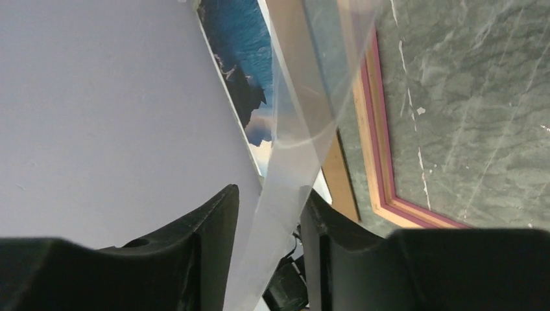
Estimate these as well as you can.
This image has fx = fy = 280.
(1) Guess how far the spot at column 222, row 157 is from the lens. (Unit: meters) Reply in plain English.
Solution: Relative to the camera, the spot at column 222, row 157 sits at a depth of 0.715 m.
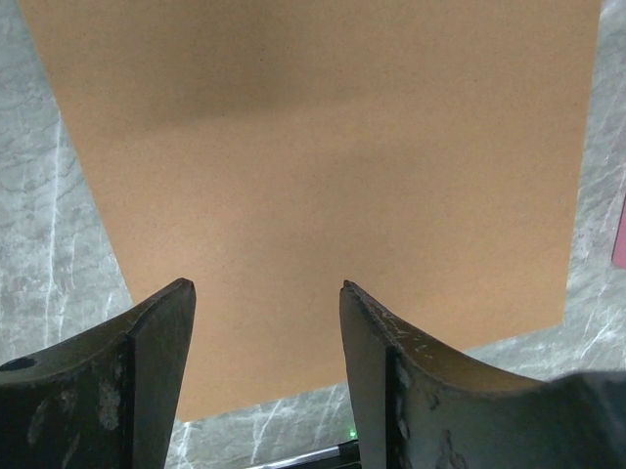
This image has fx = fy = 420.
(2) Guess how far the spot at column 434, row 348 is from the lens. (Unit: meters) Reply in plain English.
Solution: Relative to the camera, the spot at column 434, row 348 sits at a depth of 0.089 m.
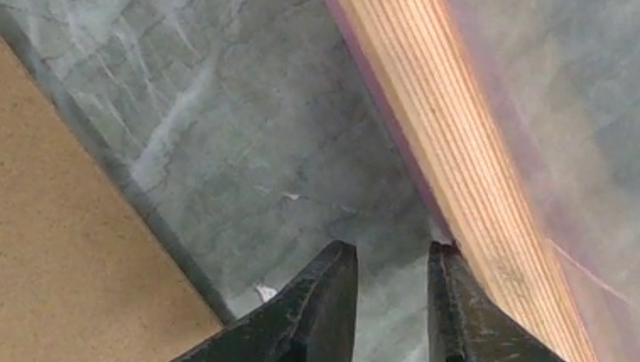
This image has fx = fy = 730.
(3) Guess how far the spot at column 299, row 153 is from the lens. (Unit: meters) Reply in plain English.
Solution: Relative to the camera, the spot at column 299, row 153 sits at a depth of 0.144 m.
